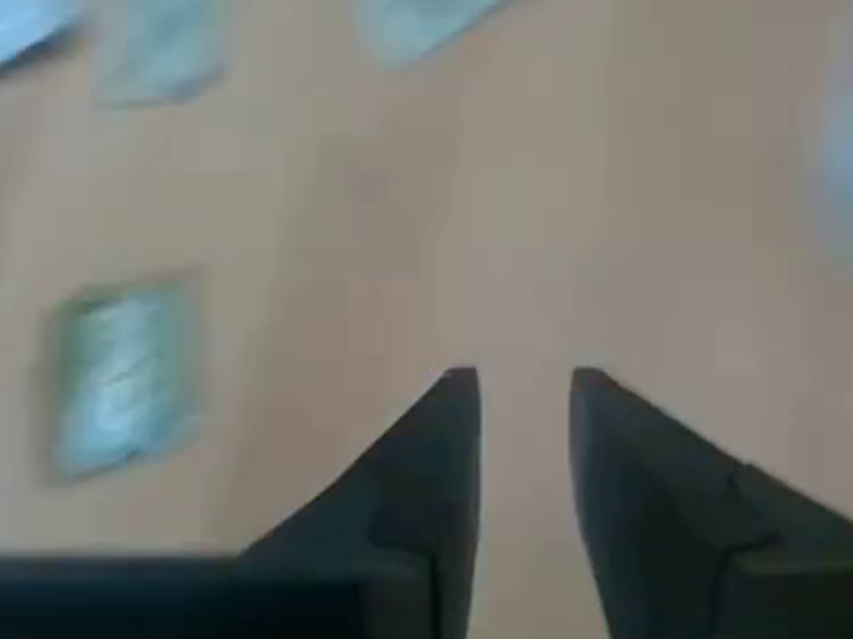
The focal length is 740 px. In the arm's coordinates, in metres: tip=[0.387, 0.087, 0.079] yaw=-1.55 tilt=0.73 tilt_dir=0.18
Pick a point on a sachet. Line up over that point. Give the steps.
Sachet: at (127, 373)
Spot straight below the gripper: (545, 477)
Error right in the picture: about -0.118 m
Error up in the picture: about 0.030 m
Picture right, in the arm's axes = (cos(yaw), sin(yaw)) = (cos(-1.55), sin(-1.55)) = (0.021, -1.000)
Picture up, in the arm's axes = (-sin(yaw), cos(yaw)) = (1.000, 0.021)
Move = error right * picture right + error up * picture up = -0.118 * (0.021, -1.000) + 0.030 * (1.000, 0.021) = (0.028, 0.119) m
New position = tip + move = (0.387, 0.087) + (0.028, 0.119) = (0.415, 0.206) m
Length of the move = sqrt(0.028^2 + 0.119^2) = 0.122 m
Lined up before moving (within 0.02 m)? 0.122 >= 0.02, so no
